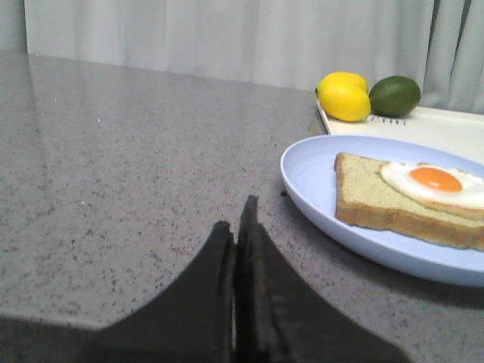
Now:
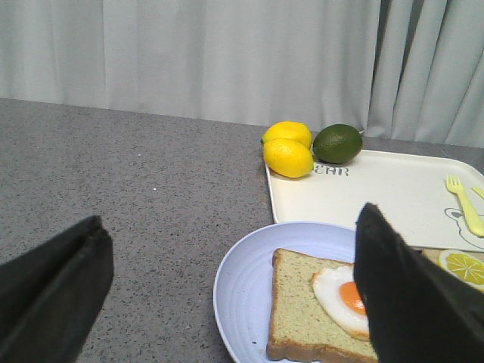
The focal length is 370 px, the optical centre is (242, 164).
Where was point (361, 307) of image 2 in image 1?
[436, 184]
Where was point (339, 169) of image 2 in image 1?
[396, 120]
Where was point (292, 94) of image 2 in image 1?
[345, 57]
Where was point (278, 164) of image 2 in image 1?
[334, 104]
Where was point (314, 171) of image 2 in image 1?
[371, 119]
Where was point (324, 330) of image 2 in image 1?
[395, 201]
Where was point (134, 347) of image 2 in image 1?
[204, 207]
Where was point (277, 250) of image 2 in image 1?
[340, 153]
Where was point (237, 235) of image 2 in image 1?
hidden
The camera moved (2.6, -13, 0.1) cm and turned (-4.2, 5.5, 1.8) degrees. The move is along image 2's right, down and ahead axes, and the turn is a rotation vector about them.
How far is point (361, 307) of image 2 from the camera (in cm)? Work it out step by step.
Match in image 1: (436, 184)
Lens distortion: small
Without the rotation = (436, 184) rotated by (4.2, -5.5, -1.8) degrees = (393, 151)
Shift in y = 151 - 307 = -156 px
Pixels from centre = 151 - 164 = -13 px
Depth = (focal length * move down - pixels from centre * move ahead) / shift = (370 * (-13) - (-13) * 0.1) / (-156) = (-4810 - (-1.3)) / (-156) = -4808.7 / (-156) = 30.8 cm
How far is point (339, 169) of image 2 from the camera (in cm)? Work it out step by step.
Match in image 1: (396, 120)
Lens distortion: small
Without the rotation = (396, 120) rotated by (4.2, -5.5, -1.8) degrees = (356, 90)
Shift in y = 90 - 169 = -79 px
Pixels from centre = 90 - 164 = -74 px
Depth = (focal length * move down - pixels from centre * move ahead) / shift = (370 * (-13) - (-74) * 0.1) / (-79) = (-4810 - (-7.4)) / (-79) = -4802.6 / (-79) = 60.8 cm
